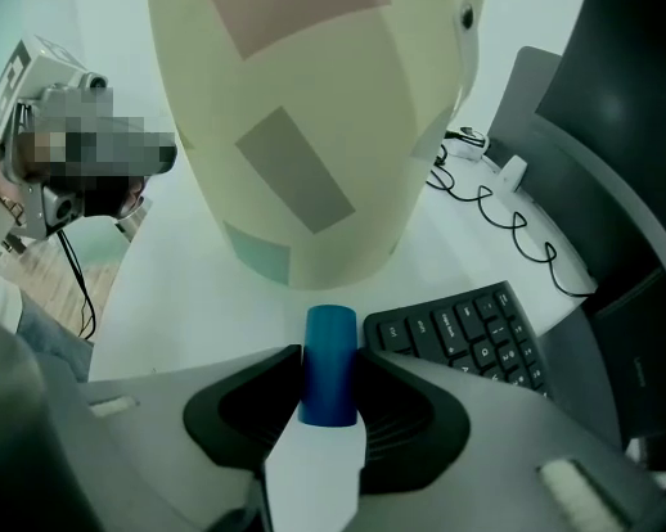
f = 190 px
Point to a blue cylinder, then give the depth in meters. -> (x=329, y=366), 0.10 m
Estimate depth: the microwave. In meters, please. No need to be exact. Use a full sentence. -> I can't spot any microwave.
